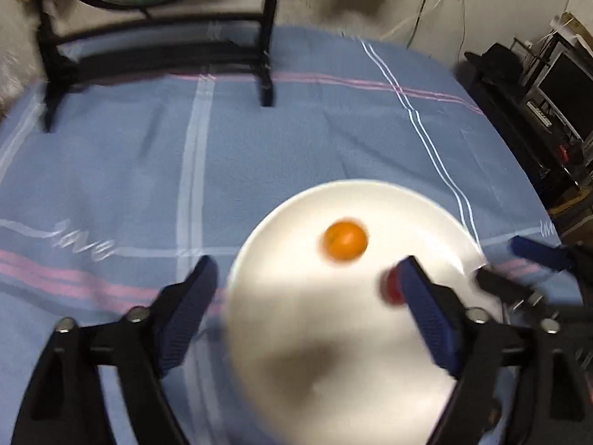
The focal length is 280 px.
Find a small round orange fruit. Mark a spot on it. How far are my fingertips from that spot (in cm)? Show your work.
Where the fingertips would meet: pixel (306, 256), depth: about 13.1 cm
Small round orange fruit: pixel (346, 239), depth: about 21.6 cm
Forward = object depth - fingertip depth = 21.6 - 13.1 = 8.5 cm
Right of the fingertips: about 3.2 cm
Down from the fingertips: about 1.0 cm
Total distance = sqrt(forward^2 + right^2 + down^2) = sqrt(8.5^2 + 3.2^2 + 1.0^2) = 9.1 cm
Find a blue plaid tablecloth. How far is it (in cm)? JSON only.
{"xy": [126, 168], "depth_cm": 25.2}
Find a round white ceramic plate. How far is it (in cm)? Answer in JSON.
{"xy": [307, 373], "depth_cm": 17.7}
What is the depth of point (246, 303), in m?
0.19
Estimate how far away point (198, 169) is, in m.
0.28
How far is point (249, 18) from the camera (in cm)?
33.0
